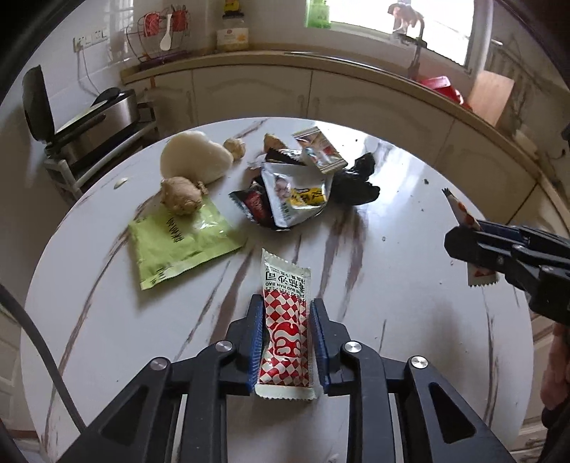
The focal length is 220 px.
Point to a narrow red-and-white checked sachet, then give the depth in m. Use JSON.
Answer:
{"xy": [285, 321], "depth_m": 0.117}

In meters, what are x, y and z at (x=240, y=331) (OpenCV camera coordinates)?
(-0.019, 0.034, 0.093)

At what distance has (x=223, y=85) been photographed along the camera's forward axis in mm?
616

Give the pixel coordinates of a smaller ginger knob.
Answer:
(235,146)

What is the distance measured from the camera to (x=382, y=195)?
253mm

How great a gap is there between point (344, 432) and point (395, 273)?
138 mm

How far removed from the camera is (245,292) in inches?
6.75

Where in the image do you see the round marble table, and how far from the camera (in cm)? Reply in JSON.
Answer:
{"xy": [410, 321], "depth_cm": 16.2}

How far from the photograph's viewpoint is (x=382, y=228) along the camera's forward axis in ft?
0.725

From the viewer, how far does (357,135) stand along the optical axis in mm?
359

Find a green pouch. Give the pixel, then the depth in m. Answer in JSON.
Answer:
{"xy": [182, 242], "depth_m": 0.186}

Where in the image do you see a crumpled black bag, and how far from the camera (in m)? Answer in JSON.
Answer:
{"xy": [356, 182], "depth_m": 0.205}

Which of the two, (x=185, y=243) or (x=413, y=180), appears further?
(x=413, y=180)

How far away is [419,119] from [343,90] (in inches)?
9.43

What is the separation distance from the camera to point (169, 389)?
0.062 meters

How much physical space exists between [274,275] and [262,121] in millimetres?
342

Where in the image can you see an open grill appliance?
[89,118]

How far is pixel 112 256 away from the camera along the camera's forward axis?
18.2 cm

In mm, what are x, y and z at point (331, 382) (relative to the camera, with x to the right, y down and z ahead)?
(16, 45, 69)

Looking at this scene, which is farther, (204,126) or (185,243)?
(204,126)

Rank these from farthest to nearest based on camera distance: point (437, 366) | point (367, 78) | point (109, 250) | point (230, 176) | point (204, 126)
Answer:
1. point (367, 78)
2. point (204, 126)
3. point (230, 176)
4. point (109, 250)
5. point (437, 366)

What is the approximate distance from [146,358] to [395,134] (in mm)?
761

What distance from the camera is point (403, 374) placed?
68 millimetres
